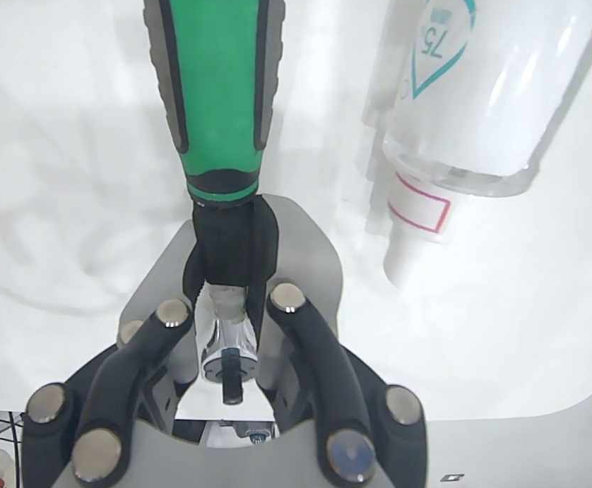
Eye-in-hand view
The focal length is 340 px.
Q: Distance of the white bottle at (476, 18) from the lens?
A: Roughly 0.068 metres
